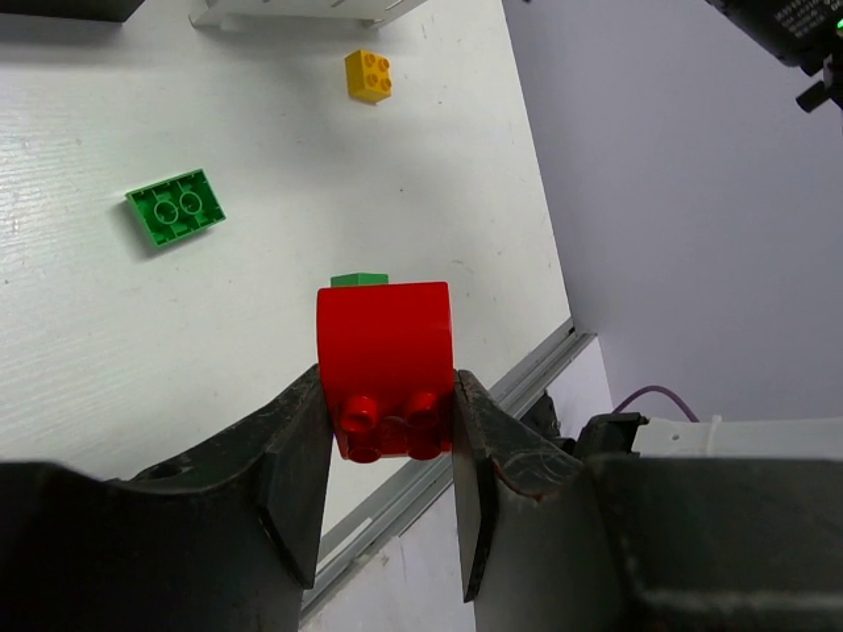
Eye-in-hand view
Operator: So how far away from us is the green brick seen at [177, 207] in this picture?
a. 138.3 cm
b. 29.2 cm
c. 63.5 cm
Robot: b. 29.2 cm
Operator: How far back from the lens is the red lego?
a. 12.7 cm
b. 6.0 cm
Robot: a. 12.7 cm
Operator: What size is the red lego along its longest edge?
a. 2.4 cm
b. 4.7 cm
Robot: b. 4.7 cm
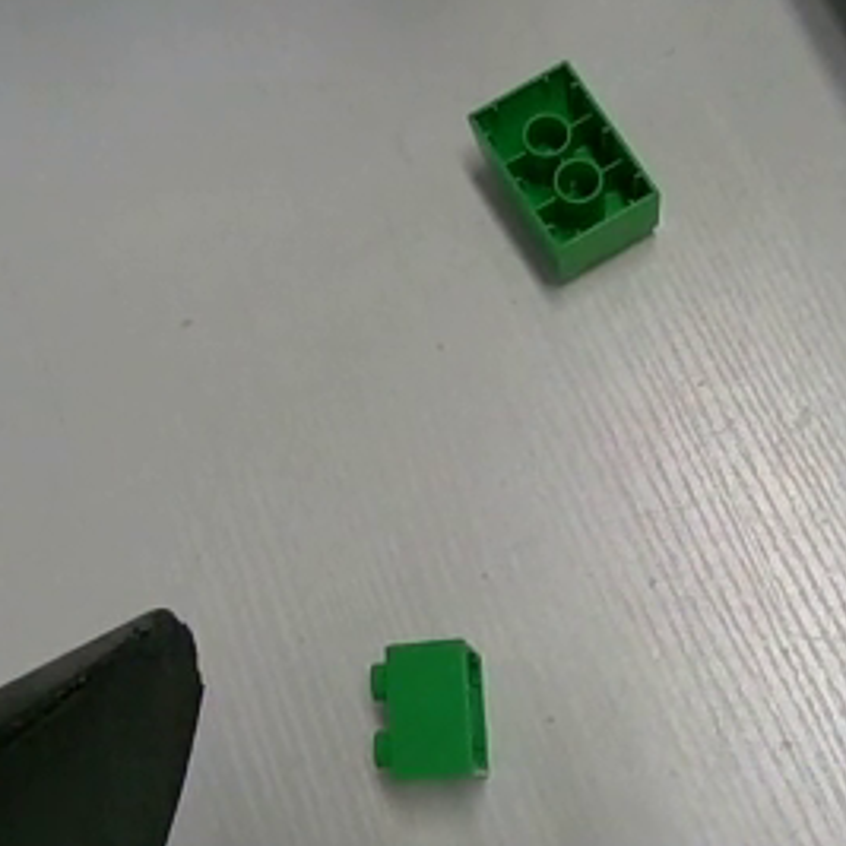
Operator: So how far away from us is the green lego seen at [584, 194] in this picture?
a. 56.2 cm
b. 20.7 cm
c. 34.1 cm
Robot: c. 34.1 cm
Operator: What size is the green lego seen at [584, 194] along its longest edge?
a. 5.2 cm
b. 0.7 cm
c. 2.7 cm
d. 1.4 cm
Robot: a. 5.2 cm
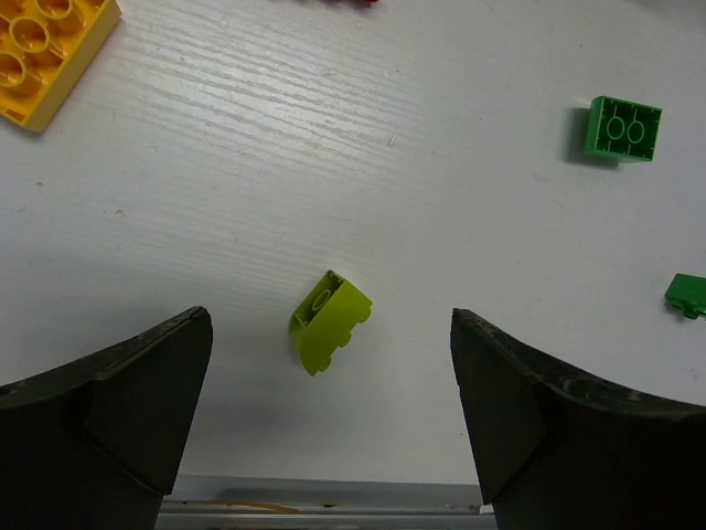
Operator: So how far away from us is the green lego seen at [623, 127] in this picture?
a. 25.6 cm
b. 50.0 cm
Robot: a. 25.6 cm
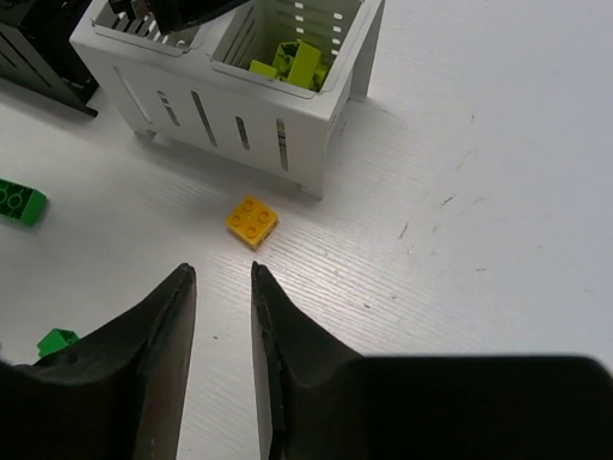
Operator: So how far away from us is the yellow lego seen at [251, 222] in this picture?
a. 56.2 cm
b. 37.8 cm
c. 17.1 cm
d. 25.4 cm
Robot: b. 37.8 cm
